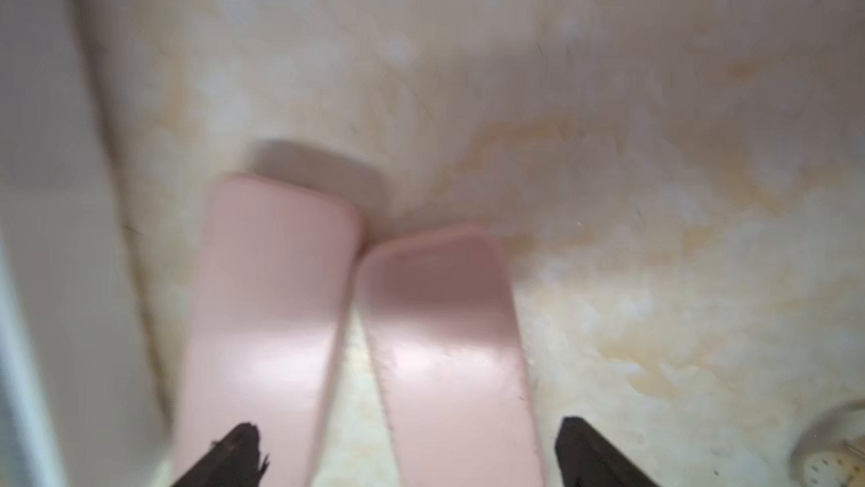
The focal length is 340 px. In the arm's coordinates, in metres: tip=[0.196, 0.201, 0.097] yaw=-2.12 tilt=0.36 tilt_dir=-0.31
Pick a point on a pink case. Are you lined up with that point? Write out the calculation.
Pink case: at (283, 235)
Going straight down, the gripper lands at: (419, 360)
Error right in the image ~ -0.061 m
Error up in the image ~ 0.053 m
Image right, in the arm's axes = (cos(yaw), sin(yaw)) = (cos(-2.12), sin(-2.12)) = (-0.522, -0.853)
Image up, in the arm's axes = (-sin(yaw), cos(yaw)) = (0.853, -0.522)
Move = error right * image right + error up * image up = -0.061 * (-0.522, -0.853) + 0.053 * (0.853, -0.522) = (0.077, 0.024) m
Target = tip + move = (0.196, 0.201) + (0.077, 0.024) = (0.273, 0.225) m
Distance to move = sqrt(0.077**2 + 0.024**2) = 0.081 m
Lined up (within 0.02 m)? 0.081 >= 0.02, so no
